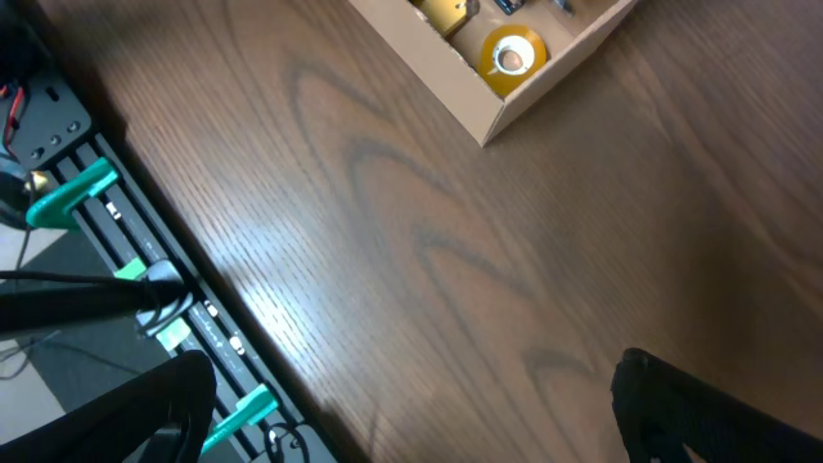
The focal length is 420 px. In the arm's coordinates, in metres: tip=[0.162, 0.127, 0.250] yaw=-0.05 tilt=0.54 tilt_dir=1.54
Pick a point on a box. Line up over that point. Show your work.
Box: at (441, 59)
Where the gripper would land: (412, 304)
Gap right in the picture ≈ 0.019 m
Gap up in the picture ≈ 0.175 m
Picture right, in the arm's axes = (cos(yaw), sin(yaw)) = (cos(-0.05), sin(-0.05)) = (0.999, -0.050)
Picture up, in the arm's axes = (-sin(yaw), cos(yaw)) = (0.050, 0.999)
Move = gap right × picture right + gap up × picture up = 0.019 × (0.999, -0.050) + 0.175 × (0.050, 0.999) = (0.028, 0.174) m
New position = tip + move = (0.162, 0.127) + (0.028, 0.174) = (0.190, 0.301) m
Length of the move = √(0.028² + 0.174²) = 0.176 m
Lined up before moving (within 0.02 m)? 0.176 ≥ 0.02, so no
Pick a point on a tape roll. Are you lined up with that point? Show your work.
Tape roll: at (516, 55)
Where the gripper would land: (412, 304)
Gap right in the picture ≈ 0.087 m
Gap up in the picture ≈ 0.213 m
Picture right, in the arm's axes = (cos(yaw), sin(yaw)) = (cos(-0.05), sin(-0.05)) = (0.999, -0.050)
Picture up, in the arm's axes = (-sin(yaw), cos(yaw)) = (0.050, 0.999)
Move = gap right × picture right + gap up × picture up = 0.087 × (0.999, -0.050) + 0.213 × (0.050, 0.999) = (0.098, 0.208) m
New position = tip + move = (0.162, 0.127) + (0.098, 0.208) = (0.260, 0.335) m
Length of the move = √(0.098² + 0.208²) = 0.230 m
Lined up (within 0.02 m)? 0.230 ≥ 0.02, so no
